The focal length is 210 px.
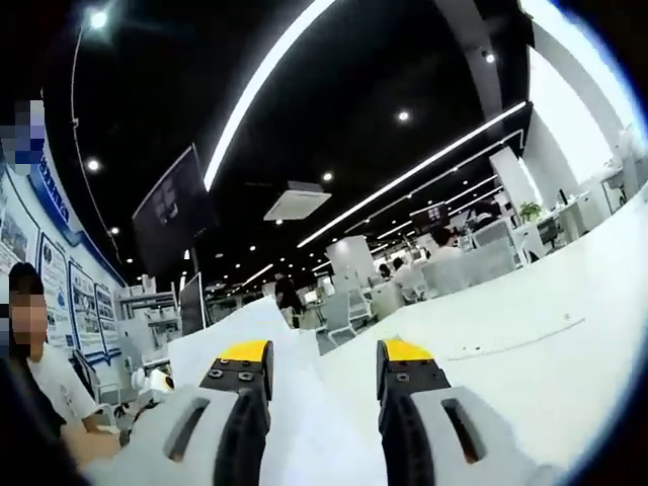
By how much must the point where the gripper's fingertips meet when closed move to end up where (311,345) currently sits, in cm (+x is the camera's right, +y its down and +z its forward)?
(-2.7, 6.5, 11.0)

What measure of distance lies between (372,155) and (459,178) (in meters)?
3.361

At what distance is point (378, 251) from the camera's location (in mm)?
5819

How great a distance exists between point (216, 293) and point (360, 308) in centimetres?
450.5

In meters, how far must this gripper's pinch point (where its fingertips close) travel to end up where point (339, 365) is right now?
0.508

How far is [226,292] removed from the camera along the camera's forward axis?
19.031 ft

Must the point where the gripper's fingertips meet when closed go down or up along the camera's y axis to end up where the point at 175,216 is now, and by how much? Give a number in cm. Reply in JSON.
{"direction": "up", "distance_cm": 17.1}

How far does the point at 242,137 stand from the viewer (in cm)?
226.3

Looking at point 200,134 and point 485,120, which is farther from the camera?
point 485,120

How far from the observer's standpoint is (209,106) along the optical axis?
1.660 m

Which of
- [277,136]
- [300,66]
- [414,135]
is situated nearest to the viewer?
[300,66]

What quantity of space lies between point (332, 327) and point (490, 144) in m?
5.348

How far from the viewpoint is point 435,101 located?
2.302 metres

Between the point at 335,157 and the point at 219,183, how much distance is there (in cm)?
187.4

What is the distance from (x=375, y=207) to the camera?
5.216 m

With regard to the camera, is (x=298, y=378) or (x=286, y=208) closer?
(x=298, y=378)

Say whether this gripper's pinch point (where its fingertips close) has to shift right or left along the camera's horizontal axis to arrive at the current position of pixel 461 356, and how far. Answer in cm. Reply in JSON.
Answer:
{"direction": "right", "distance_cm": 25.3}

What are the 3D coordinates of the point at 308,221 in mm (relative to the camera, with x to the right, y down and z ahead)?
(-386, -591, 5092)

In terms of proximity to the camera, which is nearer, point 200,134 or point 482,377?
point 482,377

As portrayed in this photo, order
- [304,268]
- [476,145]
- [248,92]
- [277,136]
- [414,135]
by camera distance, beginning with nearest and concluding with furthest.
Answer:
[248,92], [277,136], [414,135], [476,145], [304,268]

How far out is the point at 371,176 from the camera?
4028mm

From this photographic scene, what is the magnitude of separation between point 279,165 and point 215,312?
4.593 m

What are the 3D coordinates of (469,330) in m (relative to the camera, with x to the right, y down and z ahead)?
(0.355, 0.208, 0.404)

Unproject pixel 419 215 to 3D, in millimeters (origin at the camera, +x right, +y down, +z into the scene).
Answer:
(1333, -430, 2762)

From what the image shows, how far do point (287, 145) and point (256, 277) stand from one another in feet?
14.509

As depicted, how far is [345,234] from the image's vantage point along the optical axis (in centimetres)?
583.7

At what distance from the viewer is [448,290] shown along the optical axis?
95.9cm
